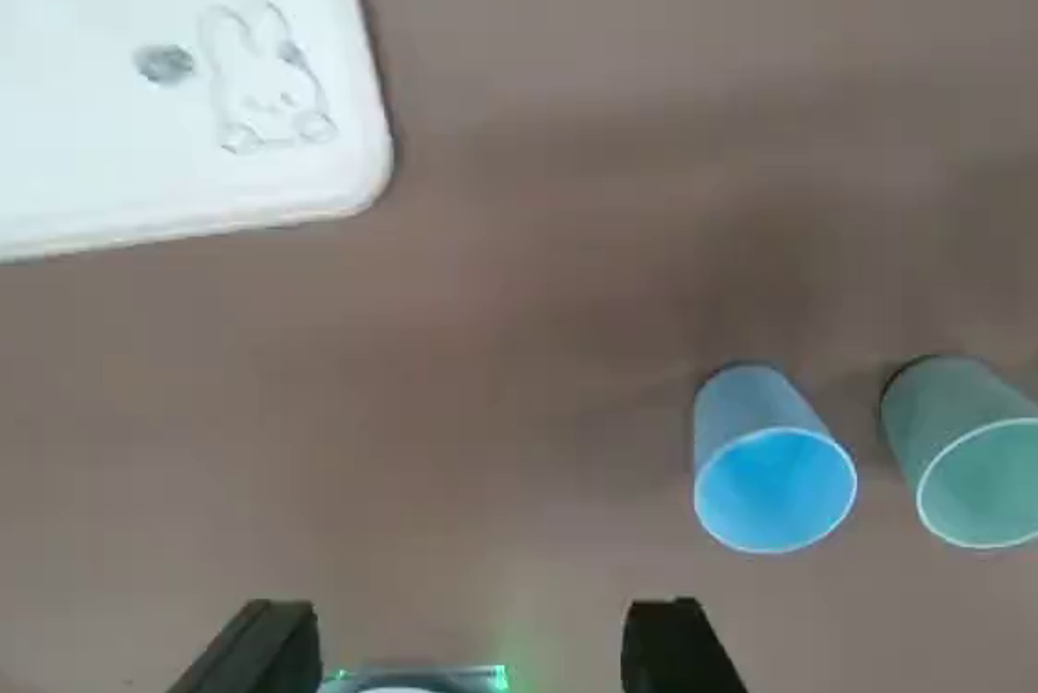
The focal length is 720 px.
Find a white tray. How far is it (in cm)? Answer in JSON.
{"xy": [130, 100], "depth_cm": 35.0}
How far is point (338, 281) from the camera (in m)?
0.393
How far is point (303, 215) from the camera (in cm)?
36.7
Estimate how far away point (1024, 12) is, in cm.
30.5
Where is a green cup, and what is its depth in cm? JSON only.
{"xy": [990, 455], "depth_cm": 37.6}
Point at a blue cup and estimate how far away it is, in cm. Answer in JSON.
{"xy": [769, 462], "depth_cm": 40.4}
